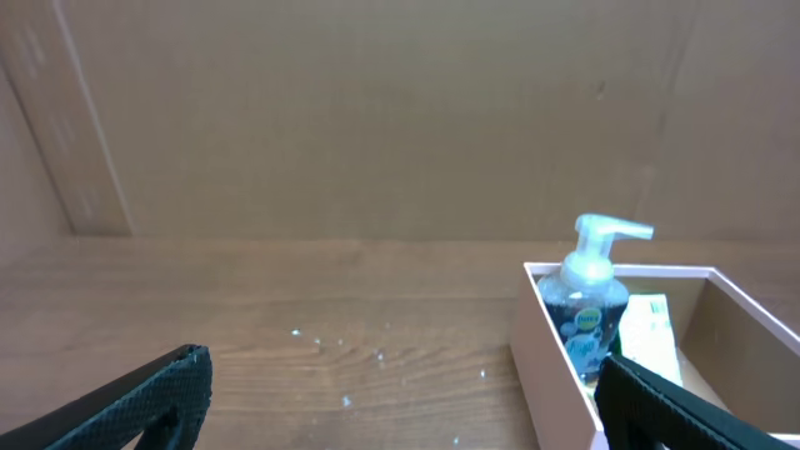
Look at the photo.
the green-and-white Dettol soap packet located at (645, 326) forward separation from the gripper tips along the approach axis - 23.0 cm.
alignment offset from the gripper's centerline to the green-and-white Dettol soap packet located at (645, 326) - 23.1 cm to the right, 18.1 cm down.
